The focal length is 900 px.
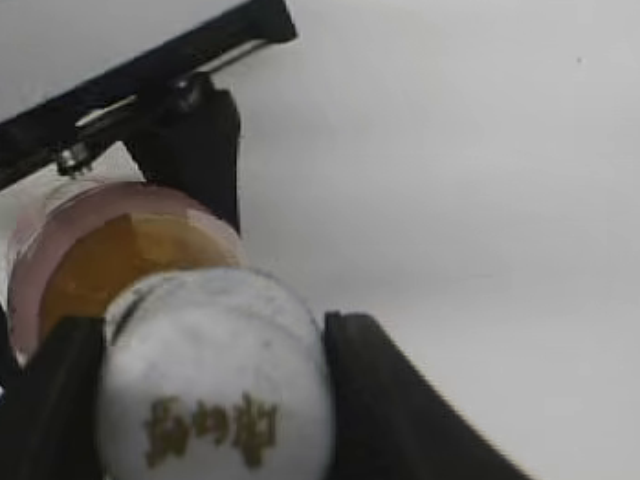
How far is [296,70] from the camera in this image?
15.30 inches

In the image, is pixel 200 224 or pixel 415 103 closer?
pixel 200 224

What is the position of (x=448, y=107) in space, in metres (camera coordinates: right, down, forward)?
(0.057, -0.060, 0.411)

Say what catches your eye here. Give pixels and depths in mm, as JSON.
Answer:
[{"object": "white cap", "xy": [217, 427], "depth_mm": 97}, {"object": "bottle", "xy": [116, 253], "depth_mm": 185}]

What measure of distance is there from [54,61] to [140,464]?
73 millimetres

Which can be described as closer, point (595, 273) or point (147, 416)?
point (147, 416)

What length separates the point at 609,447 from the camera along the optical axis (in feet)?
1.447

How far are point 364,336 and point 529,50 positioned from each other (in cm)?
33.8

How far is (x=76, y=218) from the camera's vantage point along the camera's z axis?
0.640 ft

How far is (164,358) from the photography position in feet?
0.317

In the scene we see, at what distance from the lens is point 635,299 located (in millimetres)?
443

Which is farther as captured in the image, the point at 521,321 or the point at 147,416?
the point at 521,321

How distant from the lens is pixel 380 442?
0.292ft

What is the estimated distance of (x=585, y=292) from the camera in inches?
17.13

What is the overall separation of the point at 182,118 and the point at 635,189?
282 mm

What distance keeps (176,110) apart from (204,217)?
0.036m

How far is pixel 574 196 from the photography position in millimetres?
432

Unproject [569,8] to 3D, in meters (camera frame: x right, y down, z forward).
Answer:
(0.114, -0.107, 0.426)
